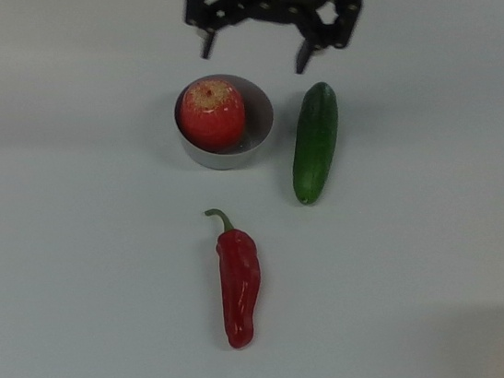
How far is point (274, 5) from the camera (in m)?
0.711
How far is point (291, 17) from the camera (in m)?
0.710
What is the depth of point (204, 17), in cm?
73.4
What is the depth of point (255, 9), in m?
0.704
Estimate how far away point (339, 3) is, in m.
0.713
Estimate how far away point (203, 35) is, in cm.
75.6
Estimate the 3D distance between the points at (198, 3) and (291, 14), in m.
0.081
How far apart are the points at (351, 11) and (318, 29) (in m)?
0.037
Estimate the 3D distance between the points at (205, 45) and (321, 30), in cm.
10.6
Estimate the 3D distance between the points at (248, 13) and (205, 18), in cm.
4.3
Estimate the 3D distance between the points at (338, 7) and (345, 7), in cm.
0.9
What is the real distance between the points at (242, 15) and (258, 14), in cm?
1.4
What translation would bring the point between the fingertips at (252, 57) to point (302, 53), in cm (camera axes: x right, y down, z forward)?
4.5, 0.0, -1.4
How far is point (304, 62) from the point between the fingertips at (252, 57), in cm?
5.0
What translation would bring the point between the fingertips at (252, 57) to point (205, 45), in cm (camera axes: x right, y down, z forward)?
-4.6, -0.5, -2.2
